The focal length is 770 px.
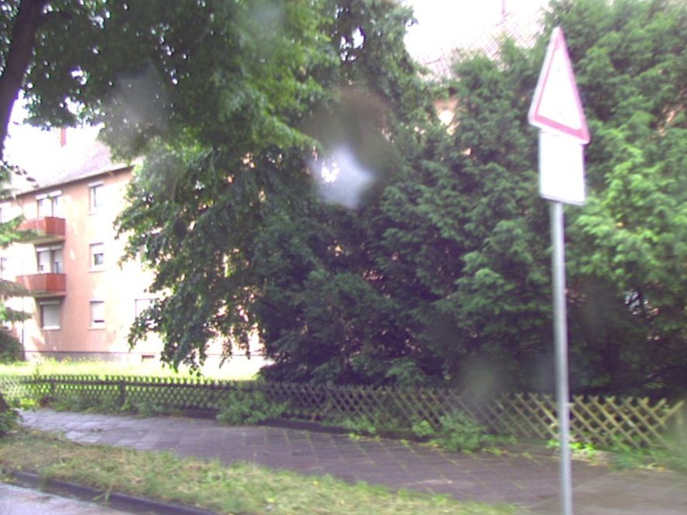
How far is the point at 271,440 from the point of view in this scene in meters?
10.7

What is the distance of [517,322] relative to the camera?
9973mm

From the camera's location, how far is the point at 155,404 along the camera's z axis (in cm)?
1367

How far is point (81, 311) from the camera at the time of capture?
37282 mm

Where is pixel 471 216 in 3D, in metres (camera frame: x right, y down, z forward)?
(1.76, -0.53, 11.04)

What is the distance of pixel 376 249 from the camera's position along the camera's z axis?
44.4 ft

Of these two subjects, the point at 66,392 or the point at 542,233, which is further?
the point at 66,392

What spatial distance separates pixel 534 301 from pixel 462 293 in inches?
59.3

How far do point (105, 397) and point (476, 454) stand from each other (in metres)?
8.26

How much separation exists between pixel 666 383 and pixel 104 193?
29.7 m

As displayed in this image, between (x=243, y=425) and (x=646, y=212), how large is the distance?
6598 millimetres

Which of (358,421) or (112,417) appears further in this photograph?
(112,417)

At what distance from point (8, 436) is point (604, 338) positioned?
26.9 ft

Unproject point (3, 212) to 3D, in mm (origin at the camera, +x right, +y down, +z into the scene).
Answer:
(-19249, -2512, 42761)

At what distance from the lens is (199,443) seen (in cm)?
1050

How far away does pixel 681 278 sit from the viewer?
8674mm

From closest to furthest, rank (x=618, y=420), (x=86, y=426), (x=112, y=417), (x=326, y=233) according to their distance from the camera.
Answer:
(x=618, y=420)
(x=86, y=426)
(x=112, y=417)
(x=326, y=233)

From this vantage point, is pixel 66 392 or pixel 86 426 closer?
pixel 86 426

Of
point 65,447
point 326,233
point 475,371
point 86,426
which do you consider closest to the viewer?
point 65,447

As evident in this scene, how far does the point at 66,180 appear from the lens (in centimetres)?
3898

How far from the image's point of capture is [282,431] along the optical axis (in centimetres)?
1149

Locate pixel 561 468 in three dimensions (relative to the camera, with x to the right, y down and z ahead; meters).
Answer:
(2.44, 2.31, 8.70)

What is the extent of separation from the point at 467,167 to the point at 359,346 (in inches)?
136
